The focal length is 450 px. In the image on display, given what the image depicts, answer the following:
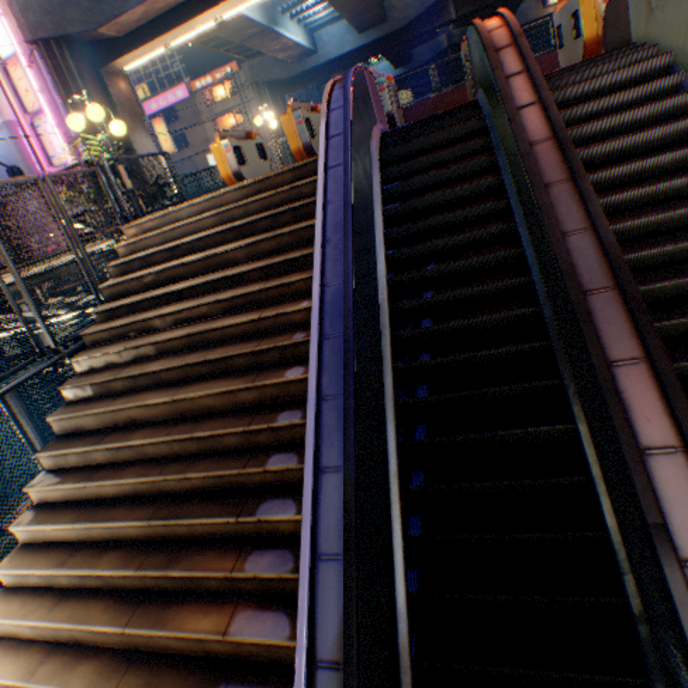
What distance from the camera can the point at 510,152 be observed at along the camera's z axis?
4641 mm

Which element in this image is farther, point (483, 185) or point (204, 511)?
point (483, 185)

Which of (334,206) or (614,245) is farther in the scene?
(334,206)

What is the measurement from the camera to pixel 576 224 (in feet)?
11.8

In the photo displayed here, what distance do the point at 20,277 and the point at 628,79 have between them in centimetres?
801

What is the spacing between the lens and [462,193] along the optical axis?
552cm

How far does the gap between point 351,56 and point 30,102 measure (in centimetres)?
2321

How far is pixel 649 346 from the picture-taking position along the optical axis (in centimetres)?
292

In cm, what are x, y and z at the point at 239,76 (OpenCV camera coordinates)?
(-1125, -2859, 4591)

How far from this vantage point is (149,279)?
21.1 ft

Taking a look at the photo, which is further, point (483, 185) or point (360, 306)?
point (483, 185)

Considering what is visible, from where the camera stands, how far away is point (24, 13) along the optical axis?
50.1 ft

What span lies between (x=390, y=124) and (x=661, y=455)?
792cm

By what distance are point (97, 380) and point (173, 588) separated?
279 centimetres

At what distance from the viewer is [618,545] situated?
10.7 ft

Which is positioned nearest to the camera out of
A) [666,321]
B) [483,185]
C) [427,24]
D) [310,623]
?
[310,623]

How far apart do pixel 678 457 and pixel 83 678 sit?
481 cm

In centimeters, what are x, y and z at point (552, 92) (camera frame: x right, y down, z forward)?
(265, -327, 591)

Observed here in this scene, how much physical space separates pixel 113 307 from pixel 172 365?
76.0 inches

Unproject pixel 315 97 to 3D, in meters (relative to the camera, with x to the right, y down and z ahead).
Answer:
(-4.16, -34.42, 61.01)

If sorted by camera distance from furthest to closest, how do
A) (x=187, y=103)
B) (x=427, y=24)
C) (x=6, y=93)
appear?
1. (x=187, y=103)
2. (x=427, y=24)
3. (x=6, y=93)

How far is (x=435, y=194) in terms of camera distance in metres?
5.59

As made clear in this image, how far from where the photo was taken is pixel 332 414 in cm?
348
